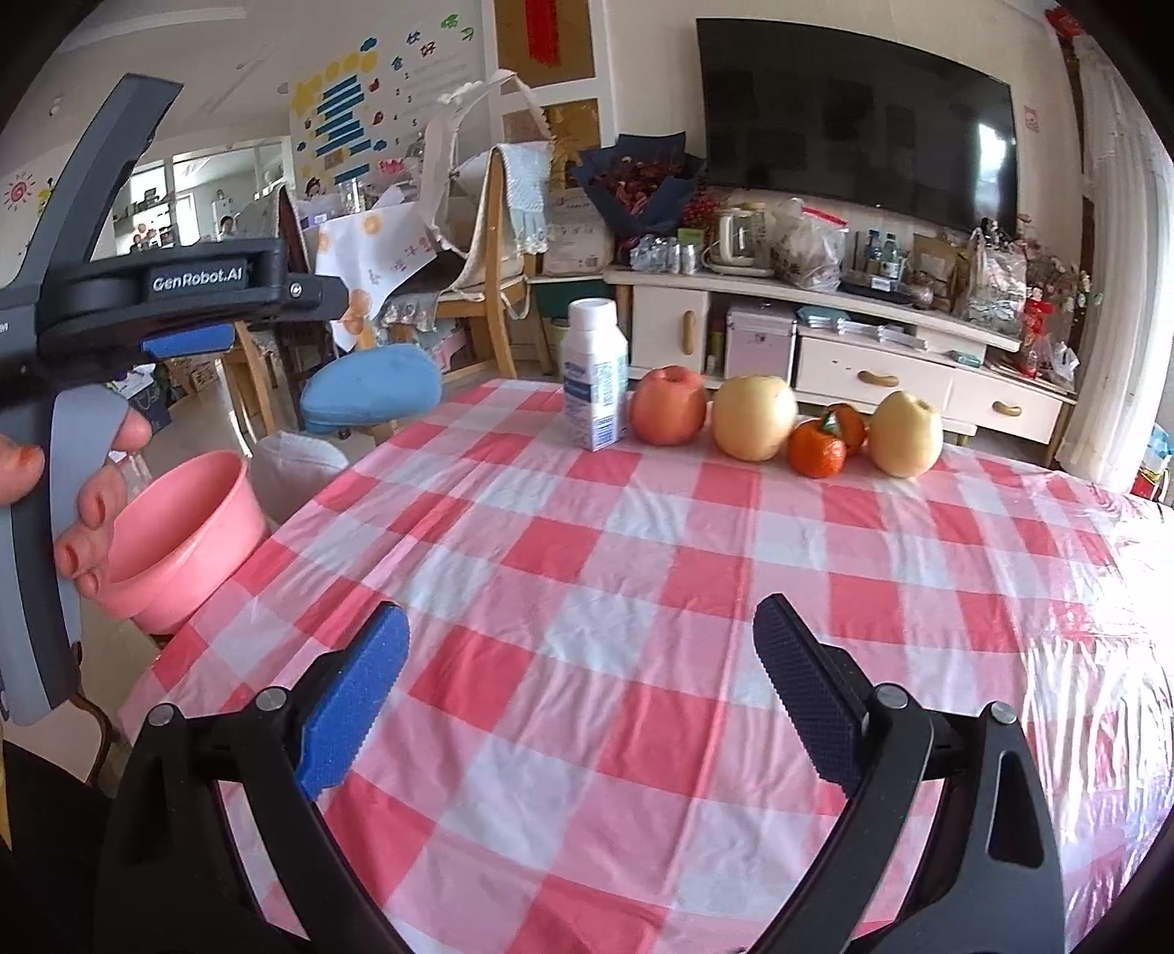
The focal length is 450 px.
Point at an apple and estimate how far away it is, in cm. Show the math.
Location: (666, 409)
Edge pixels: (628, 405), (706, 405)
Size in the image = 706 - 628 = 78 px
Actual size ≈ 7.2 cm
Distance from the camera = focal length · actual size / size in the image = 450 · 7.2 / 78 = 41.5 cm
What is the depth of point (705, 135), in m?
1.186
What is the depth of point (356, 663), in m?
0.081
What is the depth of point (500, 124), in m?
1.388
